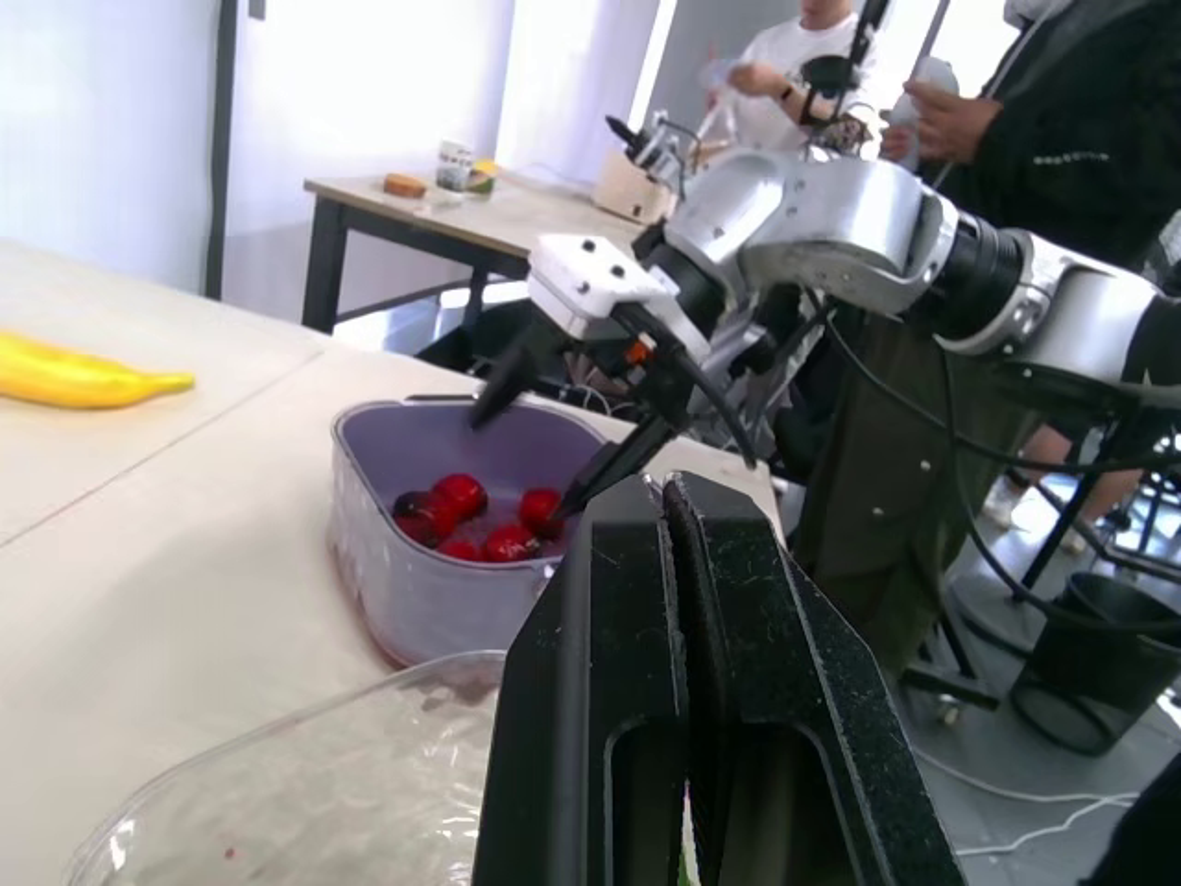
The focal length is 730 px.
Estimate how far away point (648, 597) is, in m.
0.066
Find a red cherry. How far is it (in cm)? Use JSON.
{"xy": [539, 502], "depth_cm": 38.6}
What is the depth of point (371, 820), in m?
0.247
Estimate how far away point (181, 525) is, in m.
0.371
